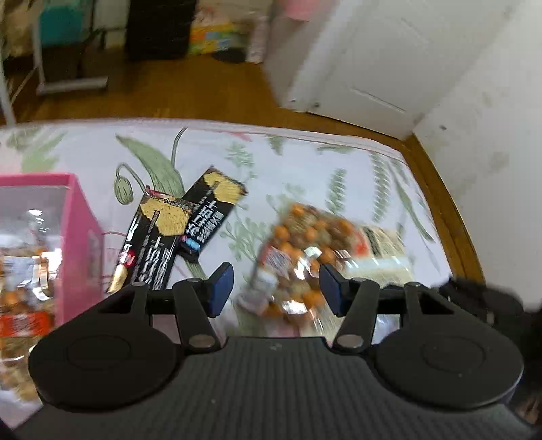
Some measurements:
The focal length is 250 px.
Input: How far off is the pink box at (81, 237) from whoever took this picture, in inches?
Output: 6.1in.
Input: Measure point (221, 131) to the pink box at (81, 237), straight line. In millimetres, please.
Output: 281mm.
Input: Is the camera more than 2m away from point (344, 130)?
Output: No.
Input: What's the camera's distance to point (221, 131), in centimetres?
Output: 38.5cm.
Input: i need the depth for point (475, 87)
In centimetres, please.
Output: 105.4cm.
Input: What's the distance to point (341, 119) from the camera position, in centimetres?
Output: 140.0cm.
